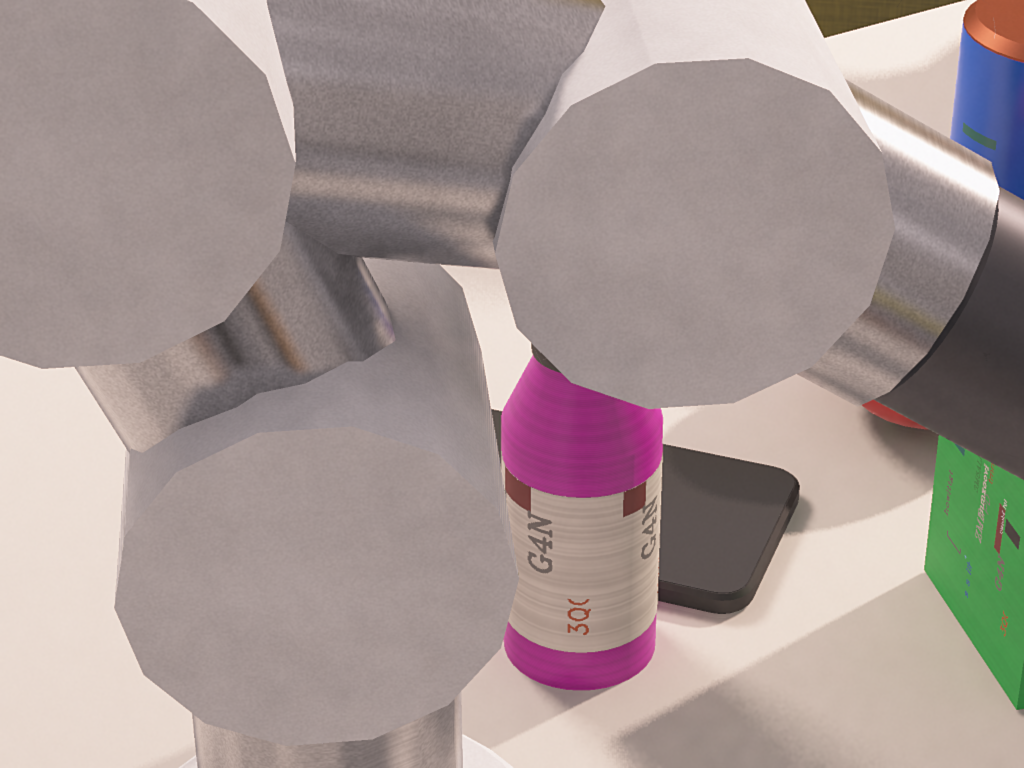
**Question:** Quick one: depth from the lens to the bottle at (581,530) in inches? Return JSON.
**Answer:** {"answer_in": 26.5}

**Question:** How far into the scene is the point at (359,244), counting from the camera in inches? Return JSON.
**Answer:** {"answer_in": 19.5}

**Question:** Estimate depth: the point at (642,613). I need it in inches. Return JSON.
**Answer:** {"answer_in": 27.6}

